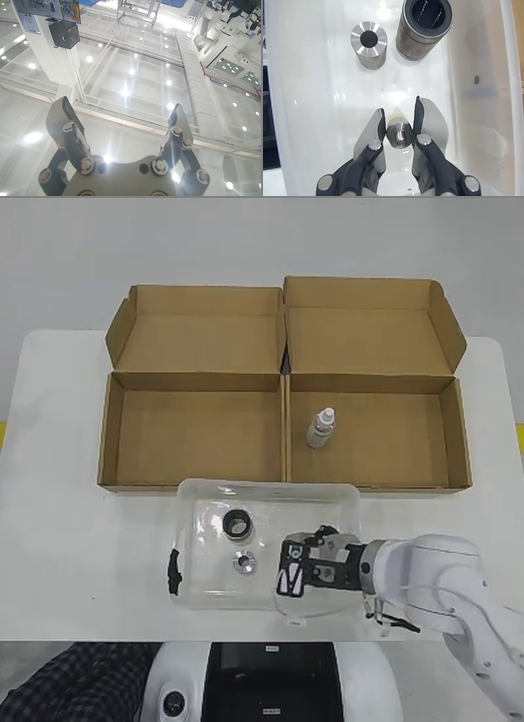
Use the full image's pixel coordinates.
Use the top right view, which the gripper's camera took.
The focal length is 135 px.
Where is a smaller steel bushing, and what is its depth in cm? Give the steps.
Position in the image: (370, 43)
Opposite edges: (352, 45), (386, 45)
Span in pixels = 386 - 352 = 34 px
Physical span ≈ 3.5 cm
Depth = focal length × physical span / span in pixels = 135 × 3.5 / 34 = 13.9 cm
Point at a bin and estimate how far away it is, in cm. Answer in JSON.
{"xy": [510, 78], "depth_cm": 11.1}
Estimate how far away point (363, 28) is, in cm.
13.5
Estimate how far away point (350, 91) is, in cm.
18.4
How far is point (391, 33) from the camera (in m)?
0.189
